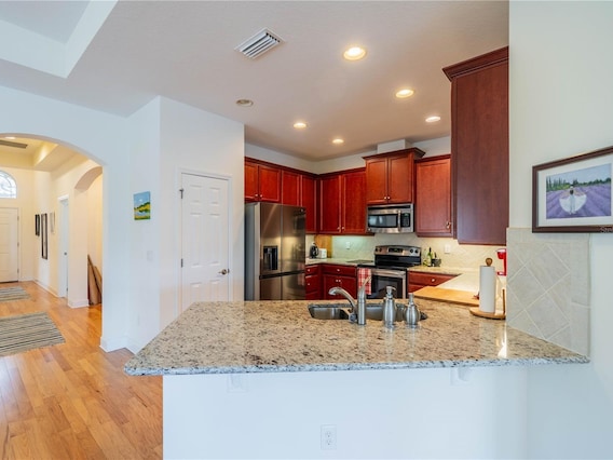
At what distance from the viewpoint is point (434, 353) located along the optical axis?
121cm

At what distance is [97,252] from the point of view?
20.4 feet

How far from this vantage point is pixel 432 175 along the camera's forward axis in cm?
416

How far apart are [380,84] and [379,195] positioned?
6.68ft

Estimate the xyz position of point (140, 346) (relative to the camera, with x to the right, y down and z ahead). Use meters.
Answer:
(-1.77, 1.23, 3.20)

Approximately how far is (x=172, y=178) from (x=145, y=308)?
138 cm

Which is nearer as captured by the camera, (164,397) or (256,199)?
(164,397)

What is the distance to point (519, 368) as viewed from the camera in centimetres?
149

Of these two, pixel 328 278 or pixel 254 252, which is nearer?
pixel 254 252

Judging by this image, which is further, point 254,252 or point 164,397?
point 254,252

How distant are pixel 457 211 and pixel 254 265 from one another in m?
2.45

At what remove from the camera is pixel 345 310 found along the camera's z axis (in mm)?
1931

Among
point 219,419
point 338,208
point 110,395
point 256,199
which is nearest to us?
point 219,419

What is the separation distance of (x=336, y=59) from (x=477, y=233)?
5.16 feet

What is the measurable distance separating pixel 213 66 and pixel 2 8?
1.43 metres

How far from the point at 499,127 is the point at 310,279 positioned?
354 cm

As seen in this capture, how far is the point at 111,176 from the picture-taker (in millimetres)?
3403

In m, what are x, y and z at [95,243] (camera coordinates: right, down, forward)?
(-4.39, 0.28, 6.20)

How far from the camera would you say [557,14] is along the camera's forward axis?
51.3 inches

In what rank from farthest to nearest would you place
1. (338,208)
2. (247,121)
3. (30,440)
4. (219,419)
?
(338,208), (247,121), (30,440), (219,419)

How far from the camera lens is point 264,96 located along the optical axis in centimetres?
290

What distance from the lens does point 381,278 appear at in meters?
4.32

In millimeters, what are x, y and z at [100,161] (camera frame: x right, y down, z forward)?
(-2304, -767, 3343)
